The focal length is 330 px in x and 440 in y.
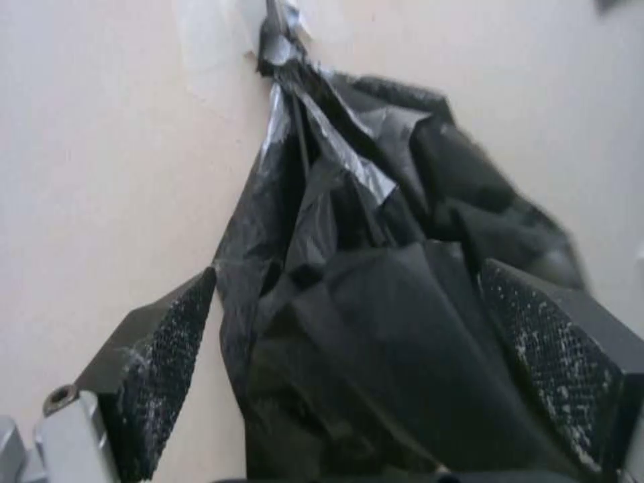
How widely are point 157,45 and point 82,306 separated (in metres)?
0.176

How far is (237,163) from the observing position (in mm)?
298

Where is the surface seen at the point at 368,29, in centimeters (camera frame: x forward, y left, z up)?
(32.1, -4.7, 16.0)

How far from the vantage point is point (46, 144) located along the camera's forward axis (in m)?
0.251

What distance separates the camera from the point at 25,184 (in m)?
0.245

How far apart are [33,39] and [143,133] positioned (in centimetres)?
9.0

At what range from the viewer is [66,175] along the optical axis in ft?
0.837

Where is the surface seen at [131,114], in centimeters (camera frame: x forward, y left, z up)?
(27.3, 16.0, 8.3)

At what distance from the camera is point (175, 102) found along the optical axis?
28.5 centimetres

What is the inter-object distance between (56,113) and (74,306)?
11.5cm

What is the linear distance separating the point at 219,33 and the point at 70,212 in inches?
6.52

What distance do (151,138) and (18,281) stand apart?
12.6 centimetres

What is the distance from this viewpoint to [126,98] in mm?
273

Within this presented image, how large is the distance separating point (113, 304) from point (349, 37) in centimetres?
27.7

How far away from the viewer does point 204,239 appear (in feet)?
0.950

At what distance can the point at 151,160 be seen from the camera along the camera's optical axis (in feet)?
0.909

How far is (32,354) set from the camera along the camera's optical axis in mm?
245

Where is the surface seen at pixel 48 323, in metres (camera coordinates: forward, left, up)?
(0.248, 0.209, -0.045)
